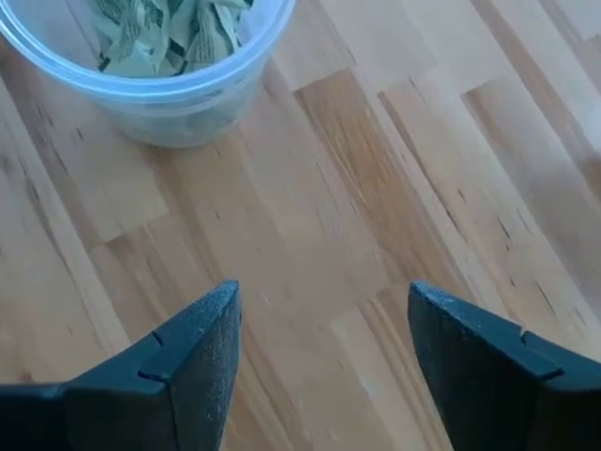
> Tell me how far into the scene the cup at [142, 63] sits, measured from the camera.
14.5 centimetres
> Estimate how far from the lens the surface at [173, 427] is.
6.0 centimetres
> Please report the distance between the lens and the surface at [223, 201].
20.9 centimetres
> If you stretched a string from the surface at [545, 266] straight to the cup at [142, 63], how long would it be?
22.8 centimetres
